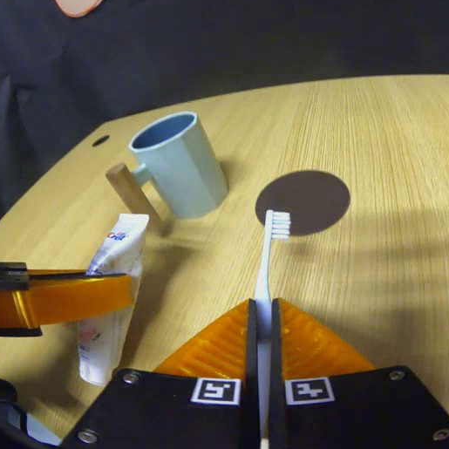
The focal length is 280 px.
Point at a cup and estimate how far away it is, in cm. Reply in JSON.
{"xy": [180, 163], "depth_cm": 26.5}
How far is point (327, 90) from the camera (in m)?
0.504
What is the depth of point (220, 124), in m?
0.512
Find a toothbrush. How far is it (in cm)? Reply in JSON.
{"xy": [264, 283], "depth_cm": 15.3}
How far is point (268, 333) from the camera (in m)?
0.117
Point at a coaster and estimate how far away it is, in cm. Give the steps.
Location: (302, 201)
Edge pixels: (256, 206), (349, 199)
Size in the image = sqrt((349 - 256)**2 + (206 - 199)**2) = 93 px
True size ~ 10.2 cm
Distance from the camera = focal length * true size / size in the image = 280 * 10.2 / 93 = 30.7 cm
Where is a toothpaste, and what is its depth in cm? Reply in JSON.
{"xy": [103, 345], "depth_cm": 15.7}
